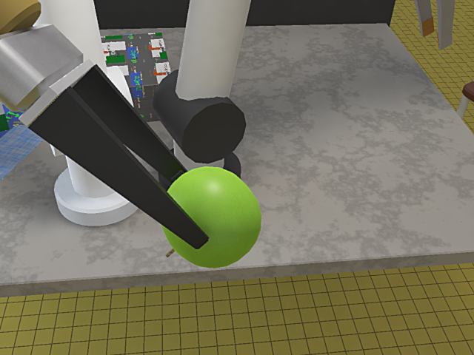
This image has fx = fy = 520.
**What depth would a depth sensor at the camera report for point (72, 183)? A rough figure will do. Say it as you would aloud.**
Seven hundred eighty-four millimetres.

**Looking at this photo, what's the depth of point (248, 334)? A rough figure will do. Say it as you would aloud.**
One thousand four hundred ninety-three millimetres.

**Which of the two, point (130, 41) or point (104, 214), is further from the camera?**
Point (130, 41).

**Who's farther from the camera here, point (425, 310) or point (28, 141)?**
Point (425, 310).

**Depth estimate for point (39, 170), please. A rough figure will do. Say it as you would aloud.**
Eight hundred seventy-four millimetres.

